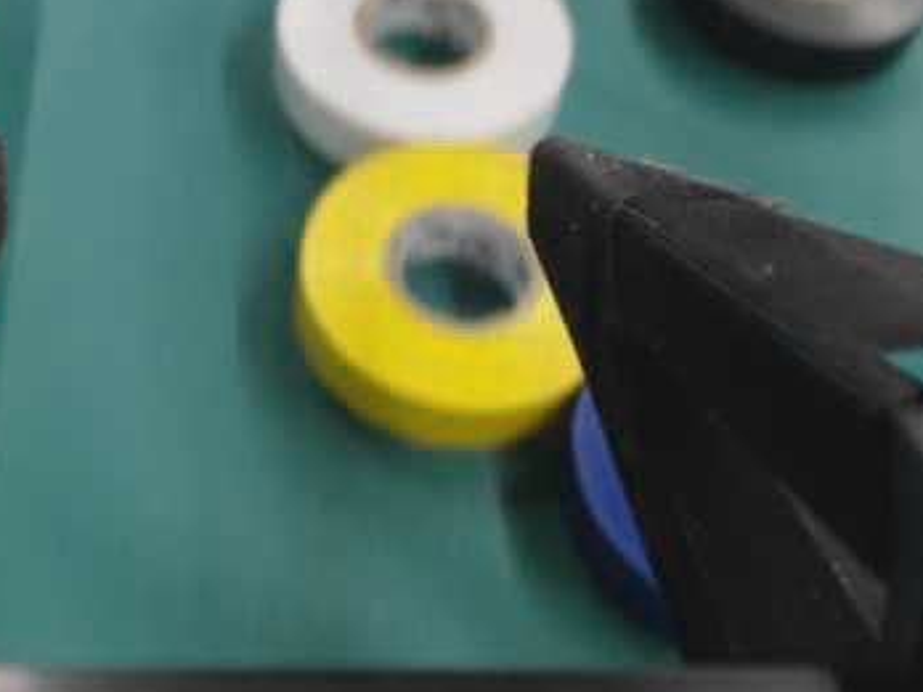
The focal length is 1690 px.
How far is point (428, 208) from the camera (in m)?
0.396
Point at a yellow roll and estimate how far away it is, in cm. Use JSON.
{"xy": [441, 377], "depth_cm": 36.5}
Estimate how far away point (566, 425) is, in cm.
38.1
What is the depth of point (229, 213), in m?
0.414
